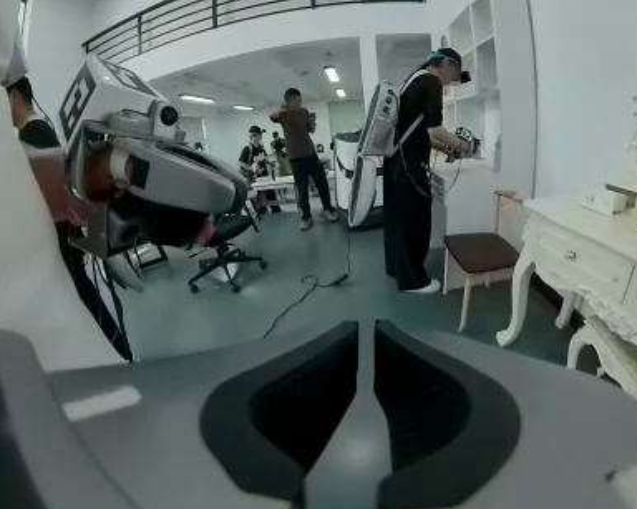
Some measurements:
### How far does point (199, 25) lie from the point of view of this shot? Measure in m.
Depth: 3.050 m.

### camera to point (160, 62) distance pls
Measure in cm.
Maybe 342.0 cm.

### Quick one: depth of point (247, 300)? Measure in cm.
It's 206.7 cm away.

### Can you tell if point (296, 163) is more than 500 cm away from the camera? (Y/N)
N

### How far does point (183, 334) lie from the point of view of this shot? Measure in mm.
Point (183, 334) sits about 1808 mm away.

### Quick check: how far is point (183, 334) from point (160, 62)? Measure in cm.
roughly 457.3 cm

